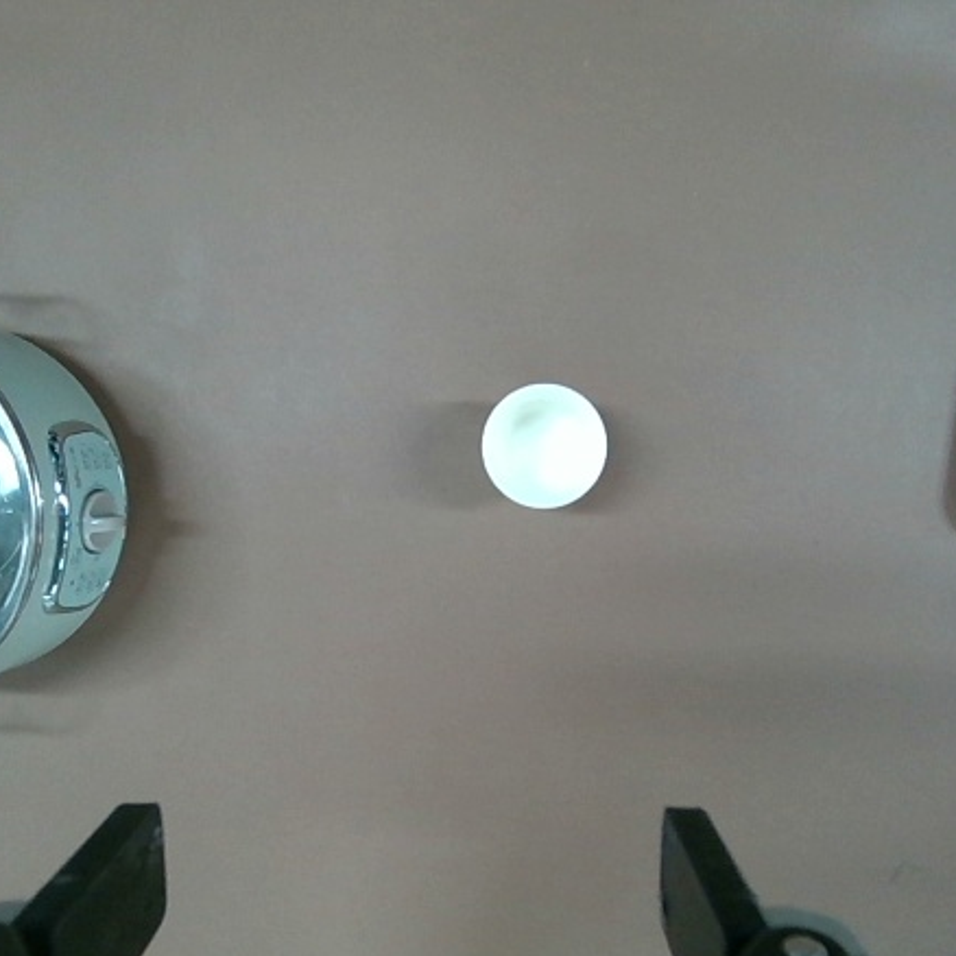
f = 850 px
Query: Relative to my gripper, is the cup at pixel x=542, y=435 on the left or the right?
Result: right
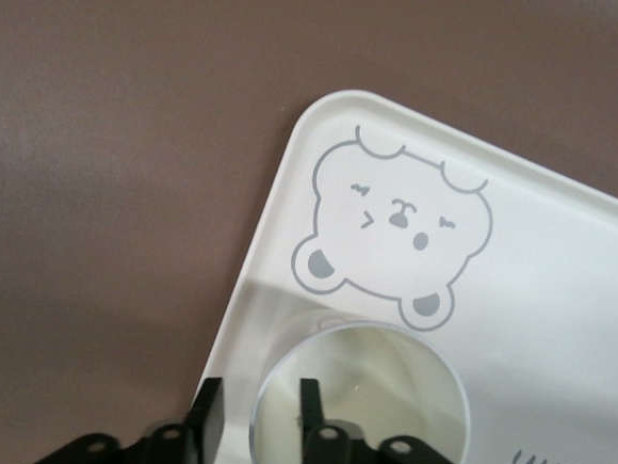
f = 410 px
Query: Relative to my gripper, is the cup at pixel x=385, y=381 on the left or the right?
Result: right
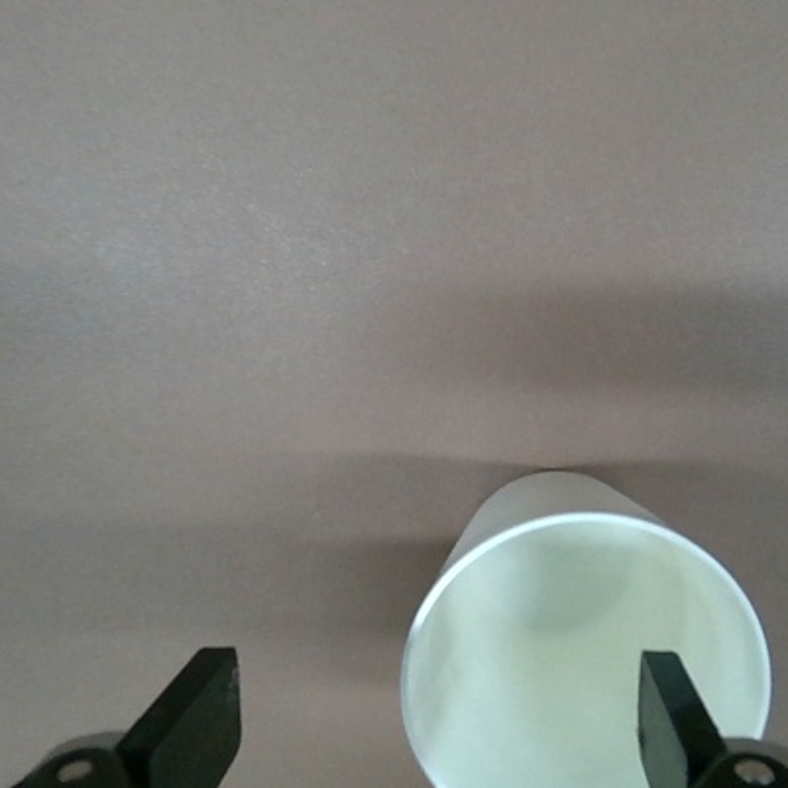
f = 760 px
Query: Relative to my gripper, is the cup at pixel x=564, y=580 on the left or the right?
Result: right
